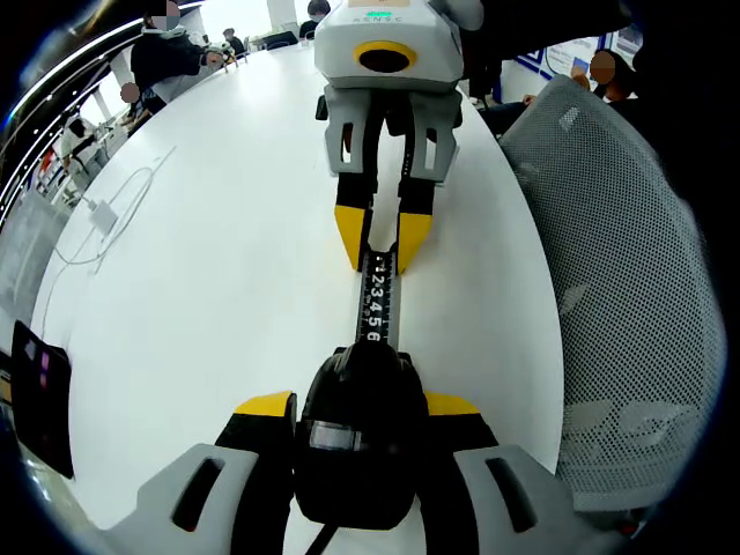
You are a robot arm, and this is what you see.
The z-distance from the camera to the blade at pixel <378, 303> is 172 millimeters.
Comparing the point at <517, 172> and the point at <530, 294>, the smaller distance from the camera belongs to the point at <530, 294>.
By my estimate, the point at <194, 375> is 148 millimeters from the camera.
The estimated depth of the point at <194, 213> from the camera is 228 millimeters.
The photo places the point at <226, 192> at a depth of 238 millimeters.
